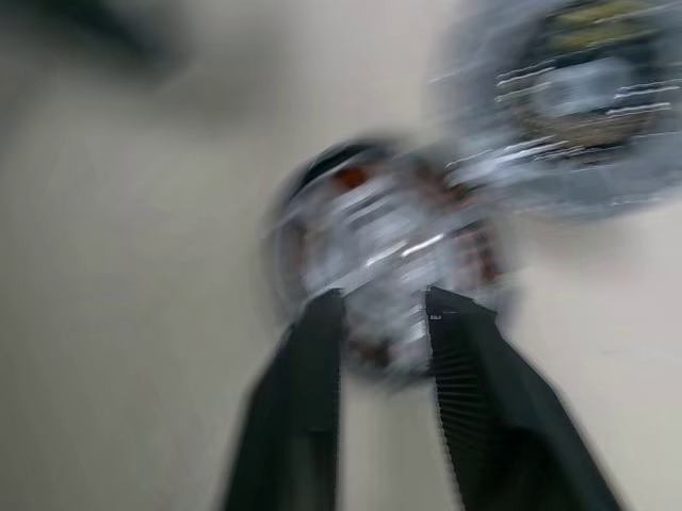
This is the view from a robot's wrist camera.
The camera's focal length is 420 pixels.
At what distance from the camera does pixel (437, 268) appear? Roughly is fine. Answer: 5 inches
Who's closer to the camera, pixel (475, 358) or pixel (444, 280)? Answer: pixel (475, 358)
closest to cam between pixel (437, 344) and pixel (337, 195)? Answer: pixel (437, 344)
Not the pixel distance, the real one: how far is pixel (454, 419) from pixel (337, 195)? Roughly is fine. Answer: 3 inches
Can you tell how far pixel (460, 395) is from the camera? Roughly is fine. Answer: 3 inches
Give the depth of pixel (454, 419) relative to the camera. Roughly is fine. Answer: 3 inches
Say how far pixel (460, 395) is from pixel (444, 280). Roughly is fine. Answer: 2 inches
